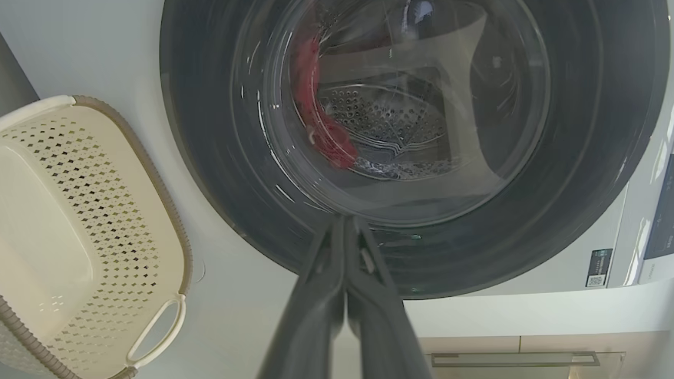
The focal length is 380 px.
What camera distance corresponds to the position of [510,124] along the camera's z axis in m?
0.398

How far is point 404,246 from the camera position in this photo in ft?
1.515

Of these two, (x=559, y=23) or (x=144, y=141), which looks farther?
(x=144, y=141)

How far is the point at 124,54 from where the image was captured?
1.313 feet

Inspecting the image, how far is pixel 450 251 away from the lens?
17.65 inches

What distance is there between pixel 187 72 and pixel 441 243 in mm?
338

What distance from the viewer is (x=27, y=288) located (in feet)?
1.447

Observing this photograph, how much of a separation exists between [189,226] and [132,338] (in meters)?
0.155

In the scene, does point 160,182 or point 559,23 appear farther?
point 160,182

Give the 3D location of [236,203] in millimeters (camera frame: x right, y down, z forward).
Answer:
(-116, 17, 432)

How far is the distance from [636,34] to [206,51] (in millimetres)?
379

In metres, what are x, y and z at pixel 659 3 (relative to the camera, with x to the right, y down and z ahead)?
(0.252, -0.145, 0.277)

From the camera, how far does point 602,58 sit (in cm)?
31.7

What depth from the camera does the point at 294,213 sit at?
0.457 meters

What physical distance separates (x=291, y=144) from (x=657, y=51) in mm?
366

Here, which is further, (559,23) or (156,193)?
(156,193)

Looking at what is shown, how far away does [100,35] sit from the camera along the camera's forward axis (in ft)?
1.286

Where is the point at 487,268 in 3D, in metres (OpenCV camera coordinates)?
(0.175, 0.093, 0.434)

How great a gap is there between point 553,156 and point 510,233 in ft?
0.316

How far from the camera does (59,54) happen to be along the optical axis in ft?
1.337

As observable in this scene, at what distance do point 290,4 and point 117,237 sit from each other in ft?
1.212
